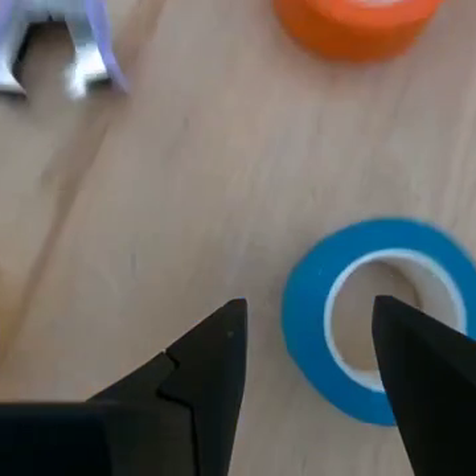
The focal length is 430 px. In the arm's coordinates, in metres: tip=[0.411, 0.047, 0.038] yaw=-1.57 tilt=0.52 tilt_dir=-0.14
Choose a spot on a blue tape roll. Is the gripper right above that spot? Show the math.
Blue tape roll: at (308, 311)
Going straight down, the gripper lands at: (300, 312)
Gap right in the image ~ 0.002 m
Gap up in the image ~ 0.000 m
Image right, in the arm's axes = (cos(yaw), sin(yaw)) = (cos(-1.57), sin(-1.57)) = (0.001, -1.000)
Image up, in the arm's axes = (-sin(yaw), cos(yaw)) = (1.000, 0.001)
Move = gap right * image right + gap up * image up = 0.002 * (0.001, -1.000) + 0.000 * (1.000, 0.001) = (0.000, -0.002) m
Target = tip + move = (0.411, 0.047) + (0.000, -0.002) = (0.411, 0.045) m
Length of the move = sqrt(0.000**2 + (-0.002)**2) = 0.002 m
Lined up (within 0.02 m)? 0.002 < 0.02, so yes
